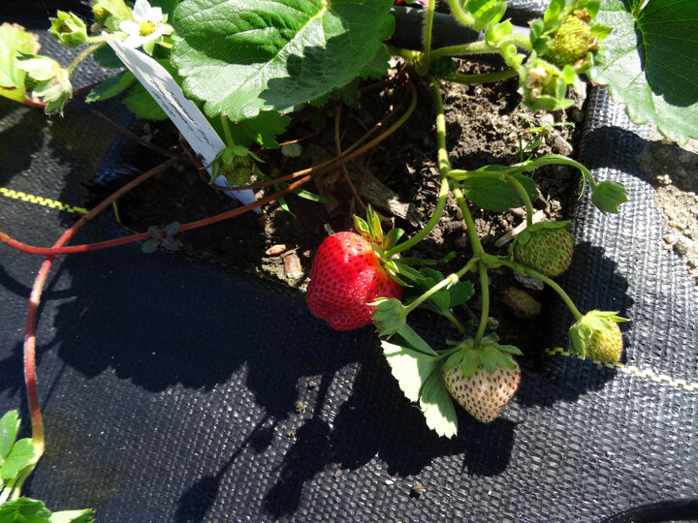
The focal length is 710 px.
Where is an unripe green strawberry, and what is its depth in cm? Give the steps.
Position in the image: (483, 389)
Endpoints: (448, 390), (518, 386)
Apparent size = √((518 − 448)² + (390 − 386)²) = 70 px
True size ≈ 2.4 cm
Distance from the camera = focal length × true size ÷ apparent size = 710 × 2.4 ÷ 70 = 24.3 cm
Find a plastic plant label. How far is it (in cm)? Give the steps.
Position in the image: (177, 109)
Endpoints: (117, 40), (257, 210)
Apparent size = √((257 − 117)² + (210 − 40)²) = 220 px
True size ≈ 7.1 cm
Distance from the camera = focal length × true size ÷ apparent size = 710 × 7.1 ÷ 220 = 22.9 cm
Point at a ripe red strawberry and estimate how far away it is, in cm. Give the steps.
Position in the image: (348, 281)
Endpoints: (345, 329), (350, 232)
Apparent size = √((350 − 345)² + (329 − 232)²) = 97 px
True size ≈ 3.3 cm
Distance from the camera = focal length × true size ÷ apparent size = 710 × 3.3 ÷ 97 = 24.2 cm
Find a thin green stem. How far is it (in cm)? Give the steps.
Position in the image: (484, 305)
Endpoints: (479, 348), (484, 263)
Apparent size = √((484 − 479)² + (348 − 263)²) = 85 px
True size ≈ 2.9 cm
Distance from the camera = focal length × true size ÷ apparent size = 710 × 2.9 ÷ 85 = 24.2 cm
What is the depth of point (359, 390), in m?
0.26
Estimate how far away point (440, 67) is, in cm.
28.0
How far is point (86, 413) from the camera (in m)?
0.26
